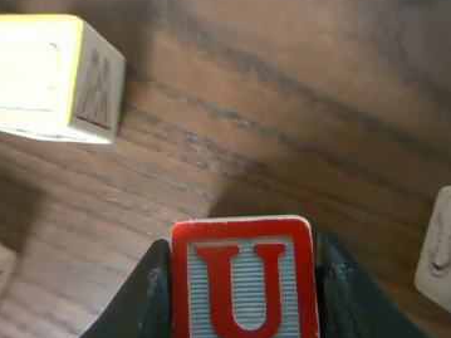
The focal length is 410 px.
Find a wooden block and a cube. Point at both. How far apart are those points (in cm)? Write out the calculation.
Wooden block: at (241, 258), depth ≈ 8.5 cm
Cube: at (43, 93), depth ≈ 10.3 cm
Difference in the image plane ≈ 6.1 cm
Depth difference = 10.3 - 8.5 = 1.8 cm
Total distance = sqrt(difference in the image plane^2 + depth difference^2) = sqrt(6.1^2 + 1.8^2) = 6.4 cm
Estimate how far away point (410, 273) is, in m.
0.112
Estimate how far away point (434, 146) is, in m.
0.117
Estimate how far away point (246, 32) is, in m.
0.132
